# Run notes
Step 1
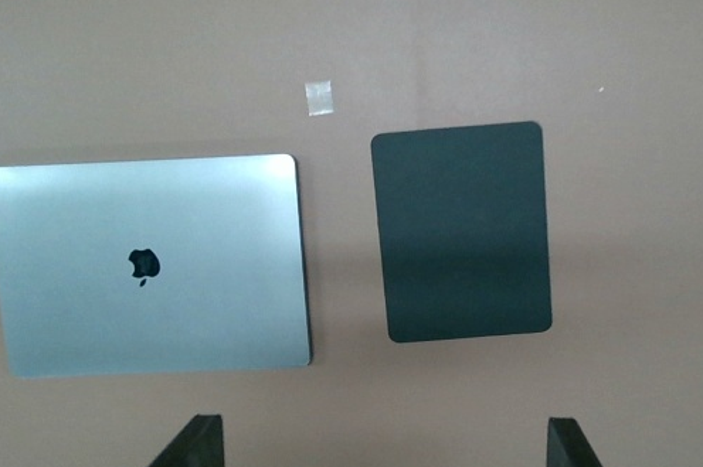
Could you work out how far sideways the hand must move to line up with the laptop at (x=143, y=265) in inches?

Left by 10.2 inches.

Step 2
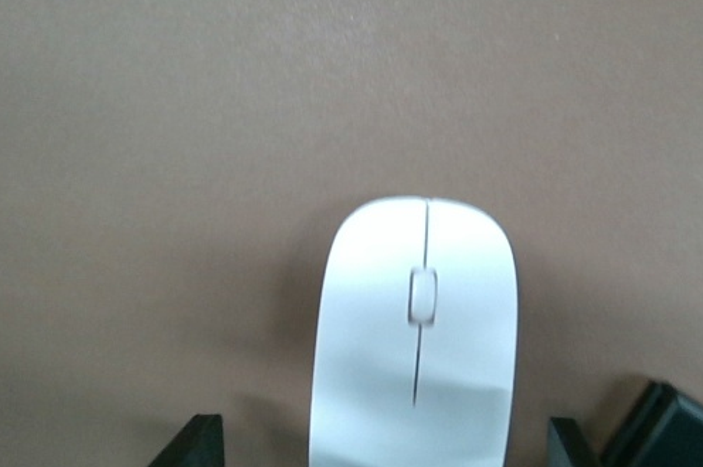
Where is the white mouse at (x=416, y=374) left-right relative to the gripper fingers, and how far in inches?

Right by 0.4 inches.

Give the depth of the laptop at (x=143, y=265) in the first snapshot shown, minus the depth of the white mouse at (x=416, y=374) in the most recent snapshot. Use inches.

14.9 inches.

